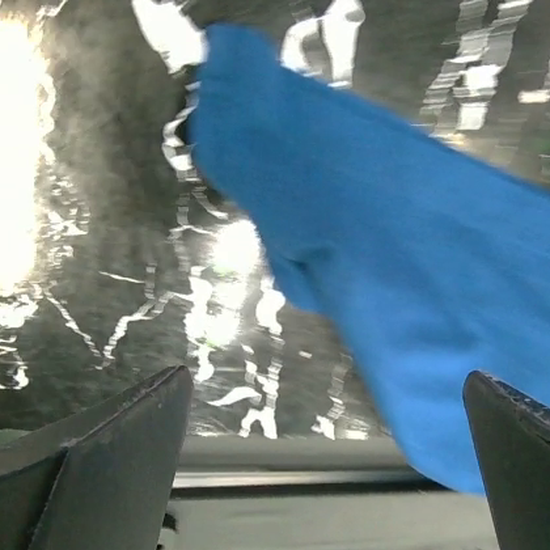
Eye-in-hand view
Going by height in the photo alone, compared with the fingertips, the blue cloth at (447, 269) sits higher.
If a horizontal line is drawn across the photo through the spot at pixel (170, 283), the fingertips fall below it.
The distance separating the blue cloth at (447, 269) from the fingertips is 4.7 inches.
